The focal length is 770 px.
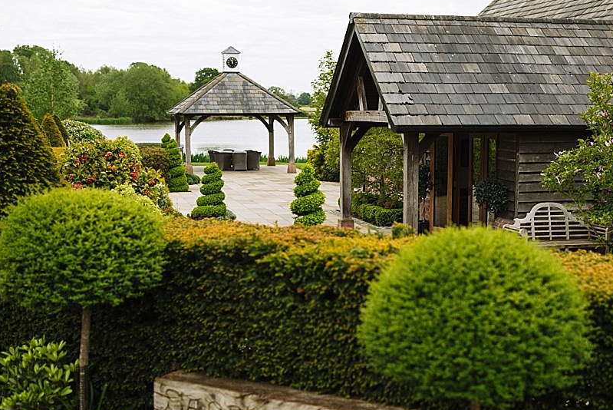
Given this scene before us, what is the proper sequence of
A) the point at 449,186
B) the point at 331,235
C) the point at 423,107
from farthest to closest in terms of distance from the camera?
the point at 449,186
the point at 423,107
the point at 331,235

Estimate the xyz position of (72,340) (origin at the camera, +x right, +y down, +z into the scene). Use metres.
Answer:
(-2.06, 1.20, 6.90)

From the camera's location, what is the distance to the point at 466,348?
4113 millimetres

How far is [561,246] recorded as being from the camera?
12197 millimetres

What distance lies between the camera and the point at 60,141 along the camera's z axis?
29438mm

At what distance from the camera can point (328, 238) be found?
5.98 meters

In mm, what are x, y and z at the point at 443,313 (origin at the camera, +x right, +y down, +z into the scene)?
(749, 592, 4161)

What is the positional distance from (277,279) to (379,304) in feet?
4.55

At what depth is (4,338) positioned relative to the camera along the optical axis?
7.26 m

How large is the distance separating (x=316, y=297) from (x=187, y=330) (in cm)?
127

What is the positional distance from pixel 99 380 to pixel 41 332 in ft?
2.56

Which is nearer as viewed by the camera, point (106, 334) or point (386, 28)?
point (106, 334)

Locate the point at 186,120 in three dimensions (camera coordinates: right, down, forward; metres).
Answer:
(-4.56, -3.20, 30.01)

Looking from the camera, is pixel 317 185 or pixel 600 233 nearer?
pixel 600 233

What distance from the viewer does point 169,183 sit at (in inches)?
1025

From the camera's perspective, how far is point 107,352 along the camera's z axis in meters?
6.59

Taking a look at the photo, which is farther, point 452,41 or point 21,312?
point 452,41

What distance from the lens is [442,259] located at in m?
4.32

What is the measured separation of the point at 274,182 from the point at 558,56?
16.3 m

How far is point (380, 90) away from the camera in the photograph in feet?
39.5

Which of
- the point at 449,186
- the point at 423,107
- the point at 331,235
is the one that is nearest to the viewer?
the point at 331,235

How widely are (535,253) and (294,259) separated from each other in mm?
1766

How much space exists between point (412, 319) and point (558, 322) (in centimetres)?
82
